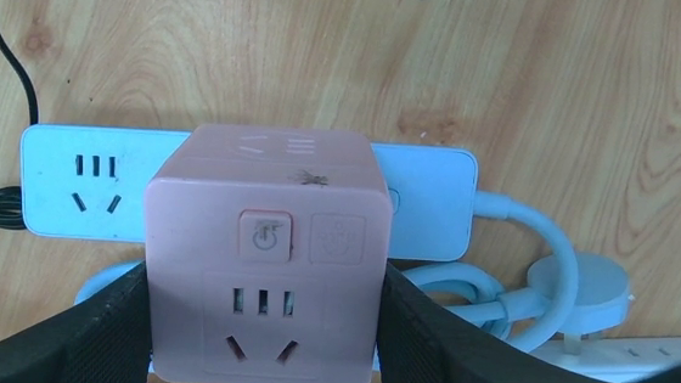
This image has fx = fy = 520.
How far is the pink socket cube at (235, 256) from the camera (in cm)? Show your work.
True size ≈ 5.9 cm
Edges: (146, 252), (385, 264)
Size in pixels = √((385 - 146)² + (264 - 252)²) = 239 px
Depth = focal length × true size / size in pixels = 520 × 5.9 / 239 = 12.8 cm
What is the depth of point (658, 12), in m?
0.209
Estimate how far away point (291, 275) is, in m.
0.128
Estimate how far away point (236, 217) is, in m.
0.126
